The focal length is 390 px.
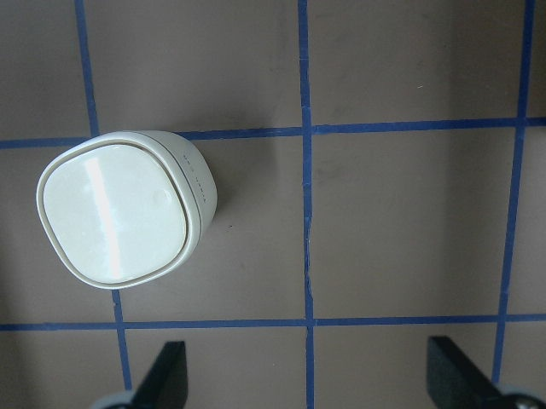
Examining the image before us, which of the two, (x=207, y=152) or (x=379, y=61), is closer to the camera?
(x=379, y=61)

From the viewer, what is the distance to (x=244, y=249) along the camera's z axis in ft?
1.550

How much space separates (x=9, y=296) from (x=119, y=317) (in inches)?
5.72

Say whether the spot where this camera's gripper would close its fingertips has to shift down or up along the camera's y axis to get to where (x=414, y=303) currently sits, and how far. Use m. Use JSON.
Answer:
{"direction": "down", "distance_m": 0.064}

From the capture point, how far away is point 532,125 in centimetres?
42.7

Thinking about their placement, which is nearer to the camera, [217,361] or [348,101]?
[348,101]

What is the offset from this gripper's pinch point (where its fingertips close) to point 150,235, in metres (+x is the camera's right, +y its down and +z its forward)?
(-0.120, -0.031, 0.177)

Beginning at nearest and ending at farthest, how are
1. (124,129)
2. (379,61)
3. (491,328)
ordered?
(379,61)
(124,129)
(491,328)

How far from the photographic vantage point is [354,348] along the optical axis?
19.54 inches

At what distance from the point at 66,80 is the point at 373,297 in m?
0.434

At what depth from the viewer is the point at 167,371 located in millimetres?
121

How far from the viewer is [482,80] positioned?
41.9 cm

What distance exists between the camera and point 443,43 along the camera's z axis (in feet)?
1.354

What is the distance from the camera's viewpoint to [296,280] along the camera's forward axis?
47.9 centimetres

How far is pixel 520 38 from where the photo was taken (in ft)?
1.340

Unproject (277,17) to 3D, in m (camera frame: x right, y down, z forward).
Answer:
(-0.001, -0.194, 0.413)

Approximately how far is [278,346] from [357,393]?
12.1cm

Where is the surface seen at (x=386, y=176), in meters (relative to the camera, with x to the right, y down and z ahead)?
(0.123, -0.028, 0.446)

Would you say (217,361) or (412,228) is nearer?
(412,228)

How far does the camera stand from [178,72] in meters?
0.430

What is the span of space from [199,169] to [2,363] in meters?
0.407

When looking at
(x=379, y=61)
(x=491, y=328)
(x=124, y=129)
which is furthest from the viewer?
(x=491, y=328)

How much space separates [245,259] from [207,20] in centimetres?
27.1

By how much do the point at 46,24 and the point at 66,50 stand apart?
0.034 meters

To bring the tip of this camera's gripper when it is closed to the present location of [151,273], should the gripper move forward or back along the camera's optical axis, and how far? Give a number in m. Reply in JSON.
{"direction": "forward", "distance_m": 0.191}

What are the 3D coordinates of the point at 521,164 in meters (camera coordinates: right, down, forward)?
(0.271, -0.042, 0.437)

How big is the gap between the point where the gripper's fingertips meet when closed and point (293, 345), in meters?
0.360
